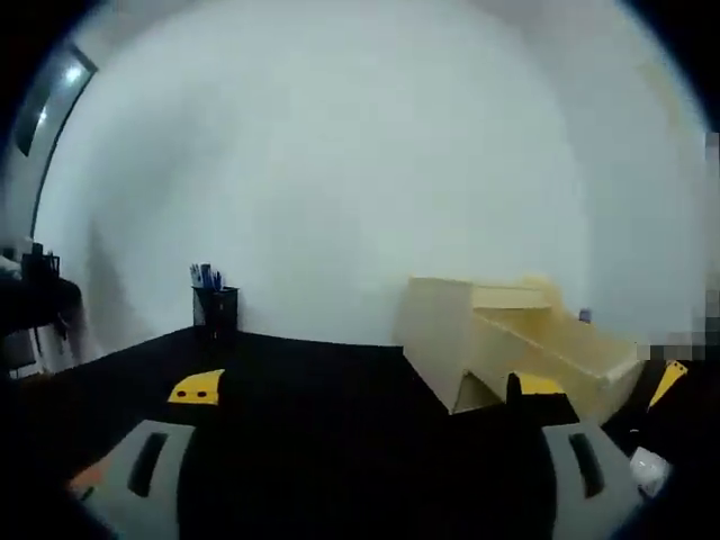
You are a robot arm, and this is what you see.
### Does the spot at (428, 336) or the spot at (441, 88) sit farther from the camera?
The spot at (441, 88), by depth.

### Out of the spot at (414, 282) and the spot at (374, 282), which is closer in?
The spot at (414, 282).

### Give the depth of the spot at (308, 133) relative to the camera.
Maybe 47.3 cm.

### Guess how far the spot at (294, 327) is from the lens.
46.7 cm.

